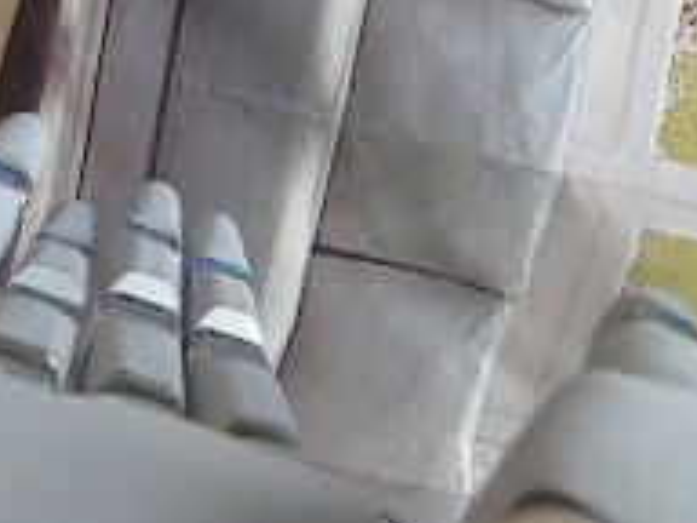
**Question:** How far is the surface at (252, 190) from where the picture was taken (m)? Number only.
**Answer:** 0.561

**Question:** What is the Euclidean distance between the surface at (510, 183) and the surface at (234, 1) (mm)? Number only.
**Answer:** 217

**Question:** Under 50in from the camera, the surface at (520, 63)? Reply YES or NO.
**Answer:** YES

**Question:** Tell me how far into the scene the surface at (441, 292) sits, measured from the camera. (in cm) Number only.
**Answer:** 59.0

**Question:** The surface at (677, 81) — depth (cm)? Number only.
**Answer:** 56.2

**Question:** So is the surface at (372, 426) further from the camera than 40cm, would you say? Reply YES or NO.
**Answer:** YES

